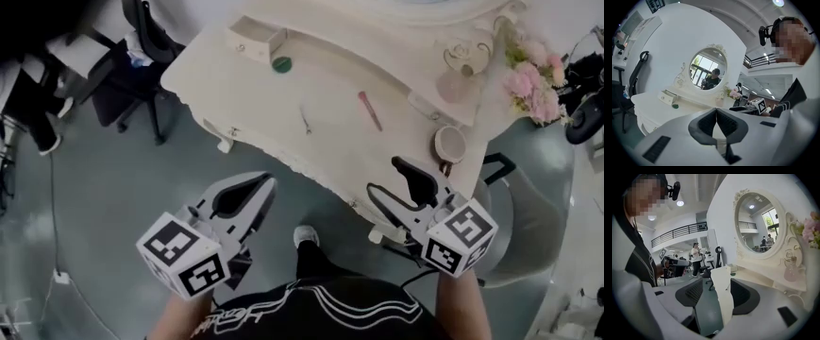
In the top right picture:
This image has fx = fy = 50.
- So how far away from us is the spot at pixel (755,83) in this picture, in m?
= 3.25
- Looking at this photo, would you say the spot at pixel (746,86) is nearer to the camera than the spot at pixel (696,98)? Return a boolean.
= false
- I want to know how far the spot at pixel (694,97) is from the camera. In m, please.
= 0.54
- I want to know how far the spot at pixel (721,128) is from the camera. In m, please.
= 0.08
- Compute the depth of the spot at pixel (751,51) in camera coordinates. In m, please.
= 3.03
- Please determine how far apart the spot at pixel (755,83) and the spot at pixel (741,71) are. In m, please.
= 1.91
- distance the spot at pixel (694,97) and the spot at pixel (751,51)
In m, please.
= 4.78
